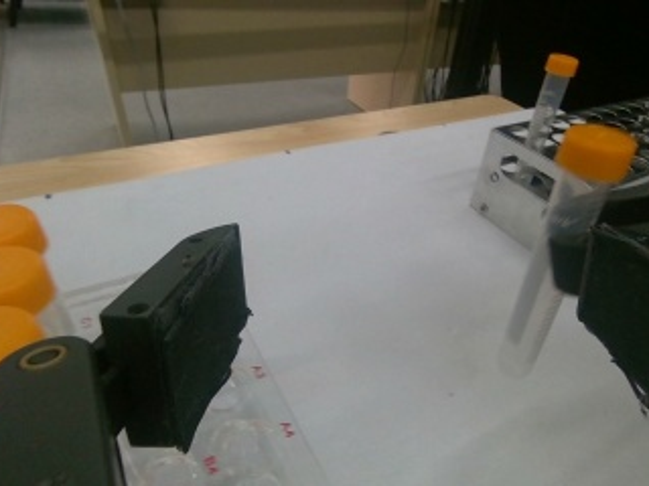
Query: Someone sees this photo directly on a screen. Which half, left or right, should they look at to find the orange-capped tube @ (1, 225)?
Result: Left.
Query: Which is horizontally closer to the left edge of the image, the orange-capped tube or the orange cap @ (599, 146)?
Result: The orange-capped tube.
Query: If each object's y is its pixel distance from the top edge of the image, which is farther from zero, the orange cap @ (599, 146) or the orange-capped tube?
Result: The orange-capped tube.
